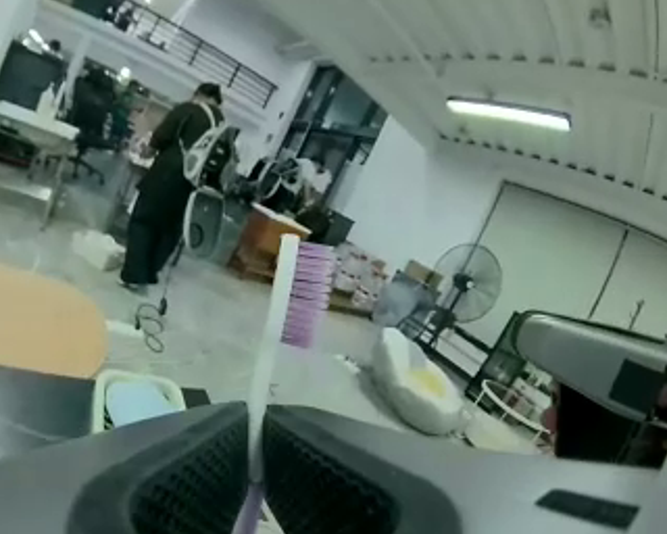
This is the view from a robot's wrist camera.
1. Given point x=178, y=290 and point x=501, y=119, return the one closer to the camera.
point x=178, y=290
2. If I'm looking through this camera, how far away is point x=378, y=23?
2.58 m
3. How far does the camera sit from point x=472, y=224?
4.40 m
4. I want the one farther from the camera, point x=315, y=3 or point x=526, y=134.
point x=526, y=134
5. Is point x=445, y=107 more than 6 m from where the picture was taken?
no
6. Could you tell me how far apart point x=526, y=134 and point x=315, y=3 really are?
2.72 m
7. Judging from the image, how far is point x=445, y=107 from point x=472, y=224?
1.60 m
